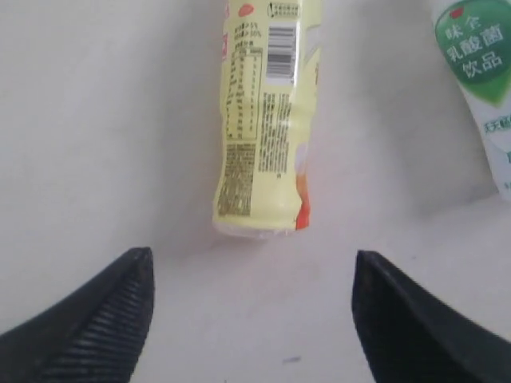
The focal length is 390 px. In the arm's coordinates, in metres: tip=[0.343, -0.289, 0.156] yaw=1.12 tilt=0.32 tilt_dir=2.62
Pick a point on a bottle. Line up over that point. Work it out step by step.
Bottle: pixel (272, 49)
Where the gripper would land: (252, 220)
Error right in the image ≈ 0.012 m
Error up in the image ≈ 0.102 m
Image right, in the arm's axes = (cos(yaw), sin(yaw)) = (cos(1.12), sin(1.12)) = (0.436, 0.900)
Image up, in the arm's axes = (-sin(yaw), cos(yaw)) = (-0.900, 0.436)
Move = error right × image right + error up × image up = 0.012 × (0.436, 0.900) + 0.102 × (-0.900, 0.436) = (-0.087, 0.055) m
Target = tip + move = (0.343, -0.289) + (-0.087, 0.055) = (0.256, -0.234) m
Length of the move = √((-0.087)² + 0.055²) = 0.103 m
Lined up before moving (within 0.02 m)? 0.103 ≥ 0.02, so no
